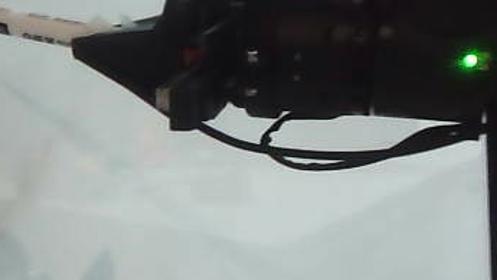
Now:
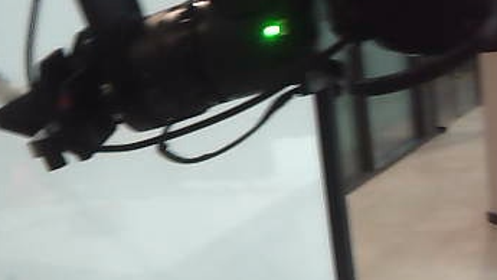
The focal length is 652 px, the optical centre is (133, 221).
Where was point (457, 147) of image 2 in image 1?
out of view
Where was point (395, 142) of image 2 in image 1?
out of view
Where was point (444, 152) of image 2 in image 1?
out of view
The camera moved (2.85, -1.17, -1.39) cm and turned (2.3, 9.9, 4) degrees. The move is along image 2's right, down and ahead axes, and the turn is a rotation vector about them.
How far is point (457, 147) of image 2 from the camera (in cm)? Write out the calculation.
In image 1: out of view, so can't triangulate
Estimated depth: about 481.4 cm
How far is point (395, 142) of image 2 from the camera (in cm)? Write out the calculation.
In image 1: out of view, so can't triangulate
Estimated depth: about 474.2 cm
